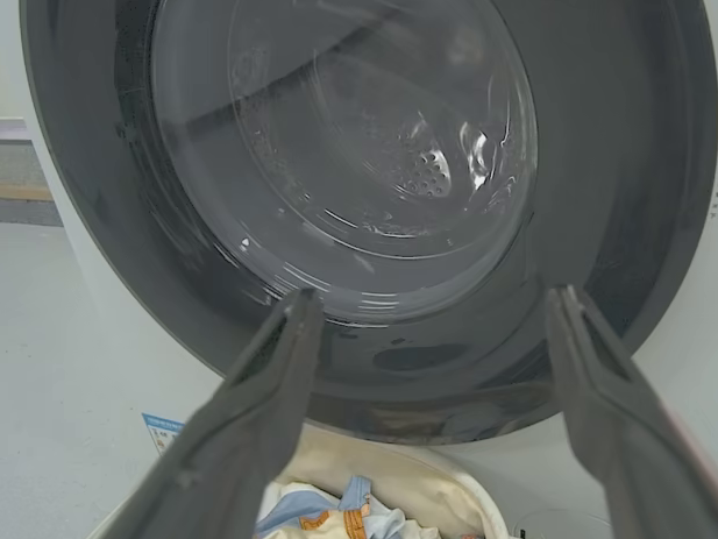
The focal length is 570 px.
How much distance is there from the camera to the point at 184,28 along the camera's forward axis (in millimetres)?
440

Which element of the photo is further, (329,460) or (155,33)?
(329,460)

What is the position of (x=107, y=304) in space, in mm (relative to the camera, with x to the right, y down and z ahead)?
(-255, 34, 628)

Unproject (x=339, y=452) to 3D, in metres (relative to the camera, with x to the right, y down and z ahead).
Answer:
(-0.017, 0.169, 0.559)

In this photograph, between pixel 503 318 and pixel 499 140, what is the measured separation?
125 millimetres

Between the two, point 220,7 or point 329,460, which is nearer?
point 220,7

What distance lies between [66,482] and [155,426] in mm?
221

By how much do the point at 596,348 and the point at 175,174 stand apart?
1.523ft

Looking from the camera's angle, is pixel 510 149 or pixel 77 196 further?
pixel 77 196

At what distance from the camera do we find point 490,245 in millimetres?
414

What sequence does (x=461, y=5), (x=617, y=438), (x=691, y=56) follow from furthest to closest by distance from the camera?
1. (x=461, y=5)
2. (x=691, y=56)
3. (x=617, y=438)

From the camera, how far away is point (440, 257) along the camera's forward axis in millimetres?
451

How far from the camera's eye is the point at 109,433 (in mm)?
906

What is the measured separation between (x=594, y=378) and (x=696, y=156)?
255 millimetres

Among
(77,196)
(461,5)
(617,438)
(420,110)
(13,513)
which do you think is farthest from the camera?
(13,513)

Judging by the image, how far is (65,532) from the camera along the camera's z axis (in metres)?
0.755

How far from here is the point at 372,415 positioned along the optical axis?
0.481m

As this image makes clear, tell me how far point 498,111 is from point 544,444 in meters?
0.284

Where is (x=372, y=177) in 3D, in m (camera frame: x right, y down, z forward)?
(0.011, -0.073, 0.452)

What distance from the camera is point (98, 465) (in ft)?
2.786

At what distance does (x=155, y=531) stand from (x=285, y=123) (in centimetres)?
41.9

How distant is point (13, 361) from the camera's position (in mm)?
1105

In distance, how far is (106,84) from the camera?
0.457 m
